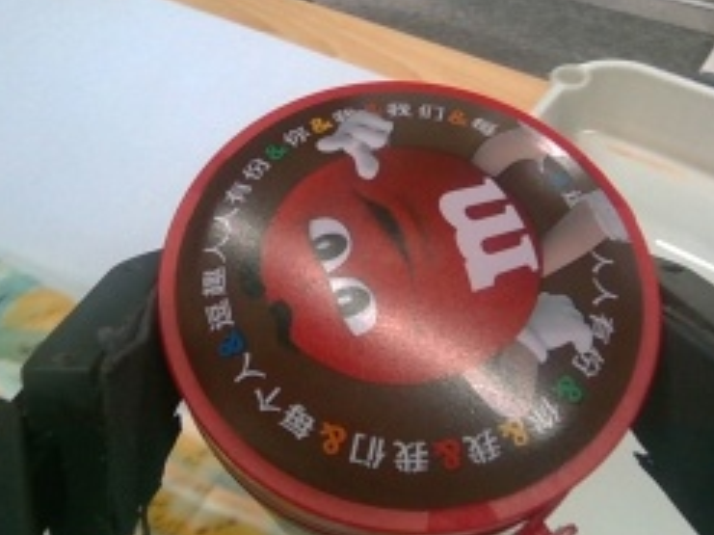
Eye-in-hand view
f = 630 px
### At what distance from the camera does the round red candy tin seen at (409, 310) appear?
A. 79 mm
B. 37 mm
A

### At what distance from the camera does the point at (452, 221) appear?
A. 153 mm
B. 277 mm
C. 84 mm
C

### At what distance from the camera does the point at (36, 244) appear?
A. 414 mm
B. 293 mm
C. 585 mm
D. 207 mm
B

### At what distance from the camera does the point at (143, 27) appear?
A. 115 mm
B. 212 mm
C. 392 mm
C

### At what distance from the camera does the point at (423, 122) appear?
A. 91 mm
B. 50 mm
A

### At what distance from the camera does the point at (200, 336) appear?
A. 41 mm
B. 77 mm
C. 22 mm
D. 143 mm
B

